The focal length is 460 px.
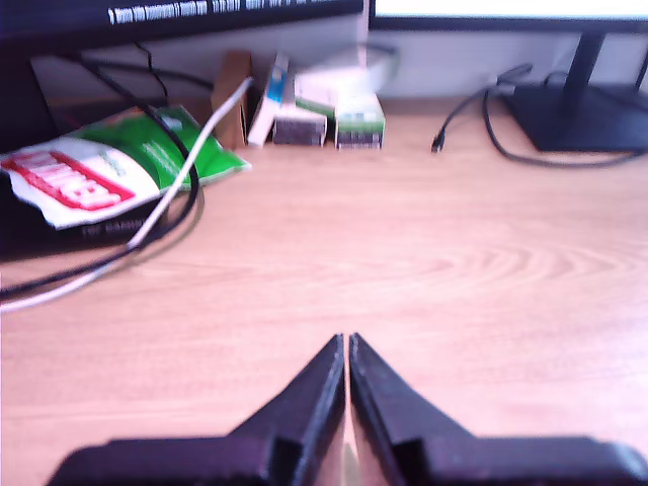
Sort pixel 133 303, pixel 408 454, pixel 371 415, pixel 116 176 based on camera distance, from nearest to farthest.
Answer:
1. pixel 408 454
2. pixel 371 415
3. pixel 133 303
4. pixel 116 176

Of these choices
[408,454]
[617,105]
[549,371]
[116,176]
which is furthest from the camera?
[617,105]

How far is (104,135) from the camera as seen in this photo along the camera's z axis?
42.3 centimetres

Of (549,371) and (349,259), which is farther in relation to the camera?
(349,259)

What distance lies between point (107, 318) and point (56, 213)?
4.15 inches

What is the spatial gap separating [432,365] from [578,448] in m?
0.222

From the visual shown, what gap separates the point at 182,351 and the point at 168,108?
0.980 ft

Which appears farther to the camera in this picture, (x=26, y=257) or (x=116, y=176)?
(x=116, y=176)

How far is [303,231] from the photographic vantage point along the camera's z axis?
0.366m

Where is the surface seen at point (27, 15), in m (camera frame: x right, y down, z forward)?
(-0.196, -0.151, 0.295)

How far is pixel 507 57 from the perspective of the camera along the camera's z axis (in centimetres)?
56.6

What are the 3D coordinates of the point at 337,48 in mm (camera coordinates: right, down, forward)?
(8, -236, 541)

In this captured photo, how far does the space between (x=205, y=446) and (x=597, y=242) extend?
0.381 meters

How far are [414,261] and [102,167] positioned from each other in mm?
272

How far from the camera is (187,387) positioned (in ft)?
0.836

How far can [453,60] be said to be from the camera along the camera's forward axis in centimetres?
56.2

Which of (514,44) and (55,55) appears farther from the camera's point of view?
(514,44)

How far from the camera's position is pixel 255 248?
348 millimetres

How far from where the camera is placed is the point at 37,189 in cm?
35.7

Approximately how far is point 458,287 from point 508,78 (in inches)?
14.97

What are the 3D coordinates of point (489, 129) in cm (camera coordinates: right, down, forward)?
(17.6, -13.3, 51.1)

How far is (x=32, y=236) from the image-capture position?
330mm

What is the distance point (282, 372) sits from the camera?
0.264 metres
